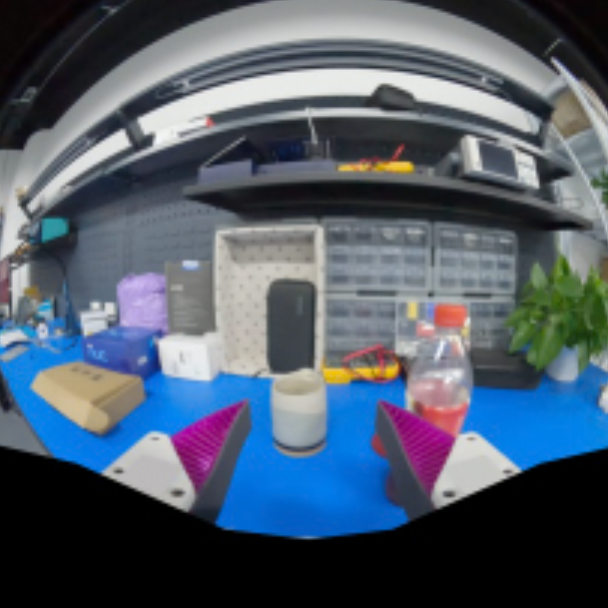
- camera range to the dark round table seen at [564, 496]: Not found.
- purple container position in the image: [142, 304]
- depth to the white box seen at [187, 354]: 56.6 cm.
- d(the blue table seen at [318, 483], pixel [333, 262]): 49.2 cm.
